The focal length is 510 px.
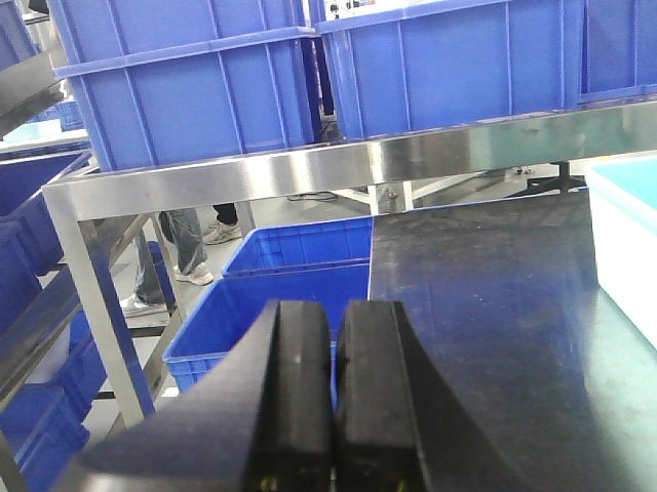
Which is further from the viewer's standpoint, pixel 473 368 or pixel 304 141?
pixel 304 141

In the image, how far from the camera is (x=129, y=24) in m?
0.681

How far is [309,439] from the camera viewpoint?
7.9 cm

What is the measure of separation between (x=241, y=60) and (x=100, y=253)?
0.356 m

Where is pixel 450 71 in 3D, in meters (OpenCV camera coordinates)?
(0.177, -0.201, 0.680)

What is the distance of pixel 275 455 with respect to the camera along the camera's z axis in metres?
0.076

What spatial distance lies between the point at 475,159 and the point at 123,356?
601 mm

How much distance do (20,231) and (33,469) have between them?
492 millimetres

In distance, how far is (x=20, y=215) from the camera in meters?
1.087

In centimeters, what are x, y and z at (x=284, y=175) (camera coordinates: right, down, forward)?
(-4.3, -6.1, 67.1)

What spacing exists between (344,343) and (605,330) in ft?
1.140

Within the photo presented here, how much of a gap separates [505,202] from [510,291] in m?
0.239

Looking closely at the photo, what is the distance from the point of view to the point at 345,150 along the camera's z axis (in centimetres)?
65.0

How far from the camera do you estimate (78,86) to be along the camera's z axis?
70.7 cm

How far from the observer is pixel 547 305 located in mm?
418

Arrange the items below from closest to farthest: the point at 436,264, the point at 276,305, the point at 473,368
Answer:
the point at 276,305 < the point at 473,368 < the point at 436,264

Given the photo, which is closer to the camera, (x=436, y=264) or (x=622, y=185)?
(x=622, y=185)

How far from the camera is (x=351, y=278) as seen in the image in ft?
3.836

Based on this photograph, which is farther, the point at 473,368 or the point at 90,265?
the point at 90,265

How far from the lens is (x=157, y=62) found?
2.267 feet

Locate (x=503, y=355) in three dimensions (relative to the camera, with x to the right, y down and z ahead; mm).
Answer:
(133, 96, 367)

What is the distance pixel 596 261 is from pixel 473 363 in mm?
194

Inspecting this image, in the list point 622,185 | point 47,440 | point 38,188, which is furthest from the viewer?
point 38,188
